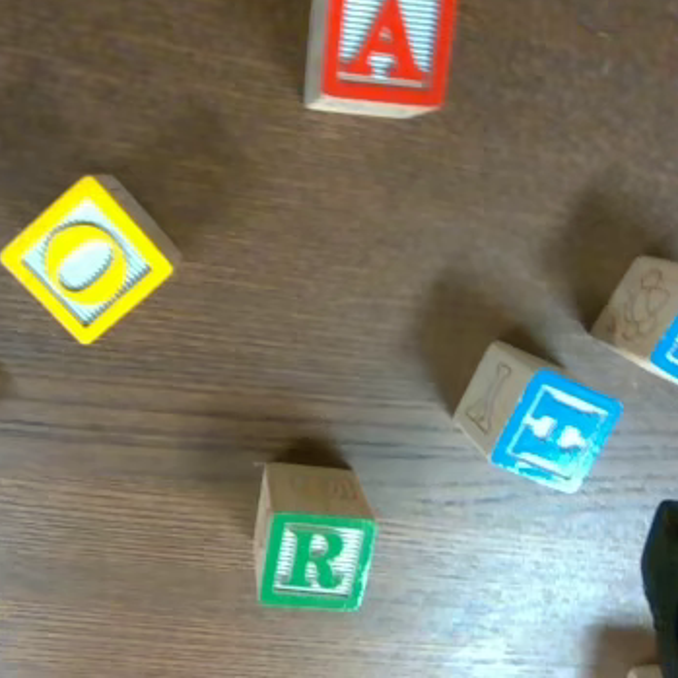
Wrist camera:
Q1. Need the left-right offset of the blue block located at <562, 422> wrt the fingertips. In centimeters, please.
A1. The horizontal offset in the image from the tool tip to the blue block located at <562, 422> is 7.5 cm to the right.

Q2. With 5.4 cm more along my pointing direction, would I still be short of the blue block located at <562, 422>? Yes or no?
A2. Yes

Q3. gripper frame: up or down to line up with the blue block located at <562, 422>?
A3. In gripper coordinates, pointing straight at the blue block located at <562, 422> requires the gripper to move down.

